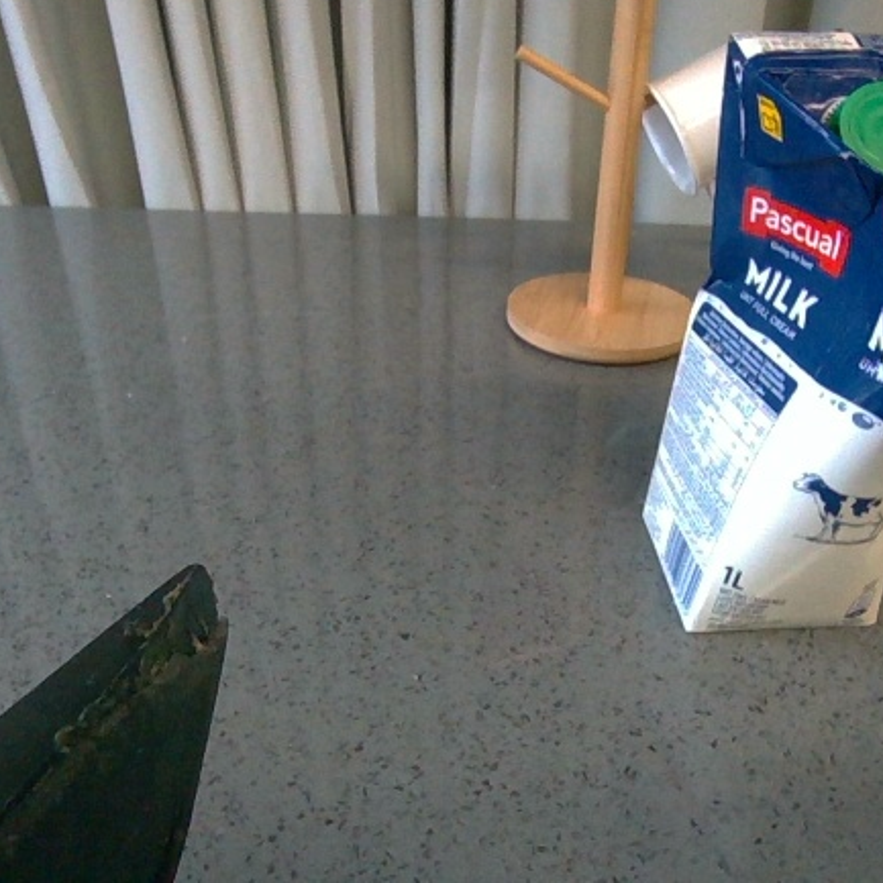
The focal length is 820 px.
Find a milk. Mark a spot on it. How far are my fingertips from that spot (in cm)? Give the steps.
Where the fingertips would meet: at (543, 577), depth ≈ 10.2 cm
Milk: at (808, 333), depth ≈ 25.4 cm
Forward = object depth - fingertip depth = 25.4 - 10.2 = 15.2 cm
Right of the fingertips ≈ 9.7 cm
Down from the fingertips ≈ -4.4 cm
Straight-line distance = √(forward² + right² + down²) = √(15.2² + 9.7² + (-4.4)²) = 18.6 cm
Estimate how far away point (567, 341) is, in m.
0.492
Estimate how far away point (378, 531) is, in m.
0.349
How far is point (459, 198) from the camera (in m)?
0.741
